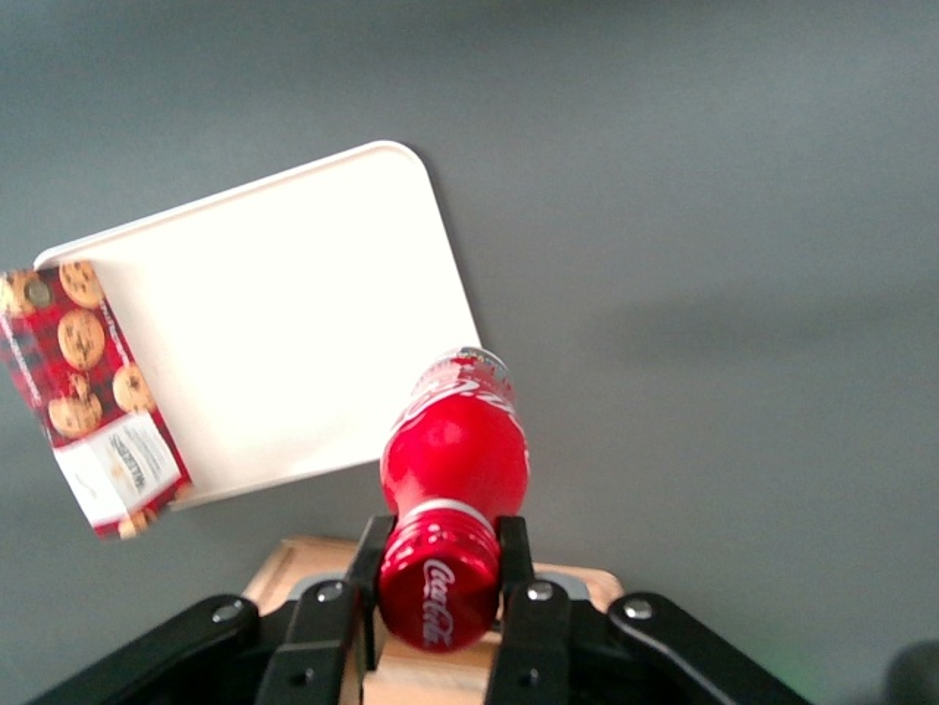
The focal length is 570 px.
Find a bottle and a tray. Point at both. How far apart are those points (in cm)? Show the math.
Bottle: pixel (455, 454), depth: about 15.9 cm
Tray: pixel (280, 338), depth: about 49.6 cm
Difference in the image plane: about 17.1 cm
Depth difference = 49.6 - 15.9 = 33.7 cm
Straight-line distance = sqrt(difference in the image plane^2 + depth difference^2) = sqrt(17.1^2 + 33.7^2) = 37.8 cm
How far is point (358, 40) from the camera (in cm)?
42.8
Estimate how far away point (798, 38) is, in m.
0.415
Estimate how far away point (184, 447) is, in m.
0.527
